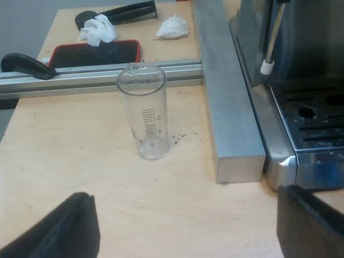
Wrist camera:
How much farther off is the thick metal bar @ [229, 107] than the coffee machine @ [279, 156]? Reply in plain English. How much farther the thick metal bar @ [229, 107] is than the coffee machine @ [279, 156] from the camera: 5.5 cm.
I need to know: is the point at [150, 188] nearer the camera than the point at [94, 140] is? Yes.
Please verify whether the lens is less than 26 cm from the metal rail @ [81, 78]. No.
